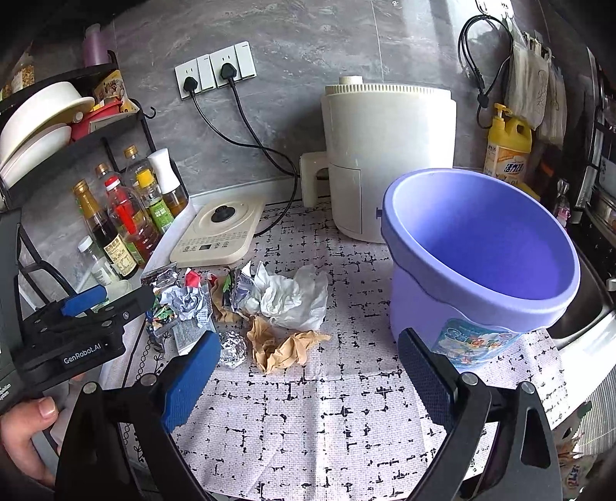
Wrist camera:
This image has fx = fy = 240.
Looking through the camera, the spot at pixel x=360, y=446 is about 18.1cm away.
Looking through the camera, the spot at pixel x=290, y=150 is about 49.1cm away.
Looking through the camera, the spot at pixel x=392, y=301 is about 24.5cm away.
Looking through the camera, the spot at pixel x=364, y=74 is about 36.4cm away.
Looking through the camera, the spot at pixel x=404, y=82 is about 36.5cm away.
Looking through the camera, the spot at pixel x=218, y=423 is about 21.2cm away.
